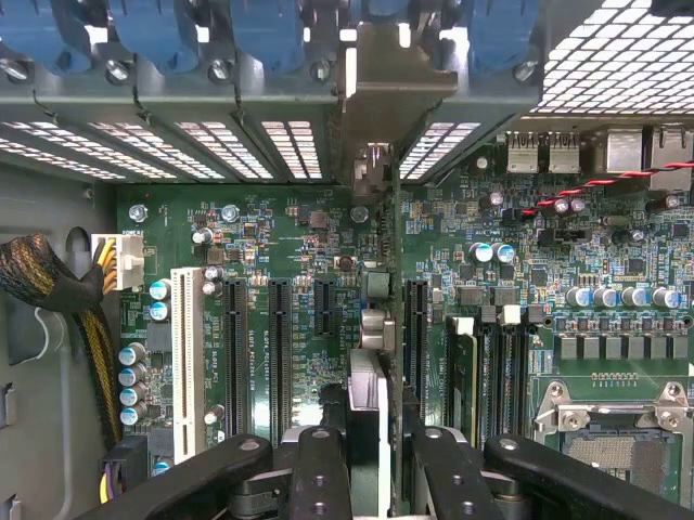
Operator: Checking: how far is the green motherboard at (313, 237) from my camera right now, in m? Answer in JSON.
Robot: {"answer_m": 0.196}
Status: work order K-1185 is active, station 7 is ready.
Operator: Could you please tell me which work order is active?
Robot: The active work order is K-1185.
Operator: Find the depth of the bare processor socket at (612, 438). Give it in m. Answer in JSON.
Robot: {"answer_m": 0.199}
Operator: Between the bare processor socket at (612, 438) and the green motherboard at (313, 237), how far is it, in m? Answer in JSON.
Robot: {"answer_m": 0.169}
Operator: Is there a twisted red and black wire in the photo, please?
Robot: Yes, at the upper right.
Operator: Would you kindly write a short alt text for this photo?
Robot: A robot gripper reaches over a green motherboard inside an open metal computer case.
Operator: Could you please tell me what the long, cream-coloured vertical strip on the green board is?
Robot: A PCI expansion slot
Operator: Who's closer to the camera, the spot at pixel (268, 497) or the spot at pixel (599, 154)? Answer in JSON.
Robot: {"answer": "spot at pixel (268, 497)"}
